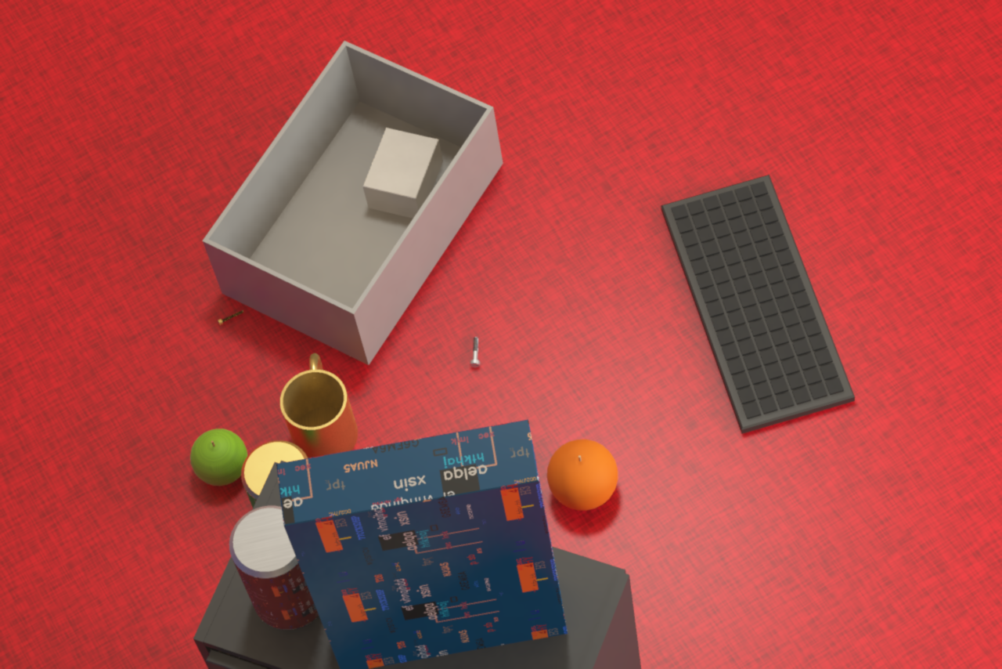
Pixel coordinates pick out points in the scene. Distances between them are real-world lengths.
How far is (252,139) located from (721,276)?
0.591 m

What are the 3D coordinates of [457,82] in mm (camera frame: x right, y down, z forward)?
(-52, -299, 3231)

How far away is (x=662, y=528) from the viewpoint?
293.3 centimetres

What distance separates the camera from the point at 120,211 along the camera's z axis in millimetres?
3188

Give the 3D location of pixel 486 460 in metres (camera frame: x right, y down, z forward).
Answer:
(-0.011, 0.096, 2.073)

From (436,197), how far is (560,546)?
416mm

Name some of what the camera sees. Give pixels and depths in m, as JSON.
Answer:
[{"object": "bolt", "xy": [475, 353], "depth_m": 3.045}, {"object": "box", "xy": [425, 545], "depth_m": 2.132}]

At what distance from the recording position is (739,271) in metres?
3.055

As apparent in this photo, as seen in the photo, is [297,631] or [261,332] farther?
[261,332]

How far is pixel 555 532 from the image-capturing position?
2942 mm

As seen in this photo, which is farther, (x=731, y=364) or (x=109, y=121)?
(x=109, y=121)

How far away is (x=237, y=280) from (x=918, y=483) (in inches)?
31.14

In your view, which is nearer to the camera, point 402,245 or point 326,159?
point 402,245

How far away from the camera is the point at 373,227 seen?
3.143m

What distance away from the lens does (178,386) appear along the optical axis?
3.070 m

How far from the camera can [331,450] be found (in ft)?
9.775

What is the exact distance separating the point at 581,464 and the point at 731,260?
0.326 m

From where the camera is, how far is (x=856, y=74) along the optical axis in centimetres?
318.4
